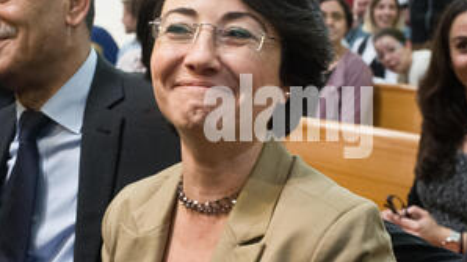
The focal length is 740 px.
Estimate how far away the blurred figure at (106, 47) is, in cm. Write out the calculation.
Edge pixels: (93, 26), (117, 59)
Real size ≈ 19.0 cm
Size in pixels = √((117 - 93)² + (59 - 26)²) = 41 px
Depth = focal length × real size / size in pixels = 740 × 19.0 / 41 = 342.9 cm
